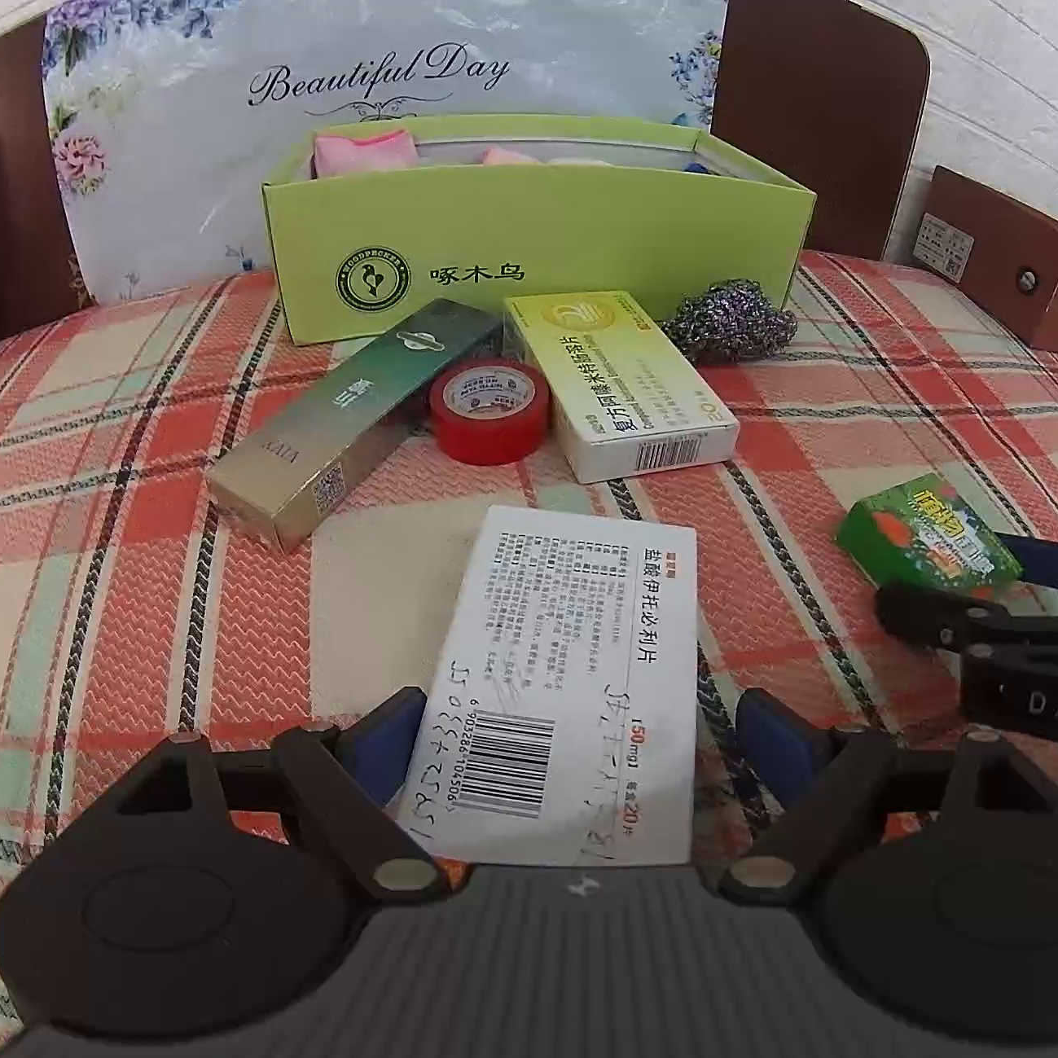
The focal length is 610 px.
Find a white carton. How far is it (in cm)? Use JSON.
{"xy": [556, 736], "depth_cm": 13.8}
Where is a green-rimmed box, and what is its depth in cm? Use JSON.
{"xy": [366, 247], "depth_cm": 24.2}
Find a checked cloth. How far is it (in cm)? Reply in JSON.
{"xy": [103, 615], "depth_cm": 16.3}
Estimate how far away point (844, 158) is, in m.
0.406
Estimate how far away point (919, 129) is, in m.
0.411
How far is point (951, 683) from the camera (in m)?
0.182
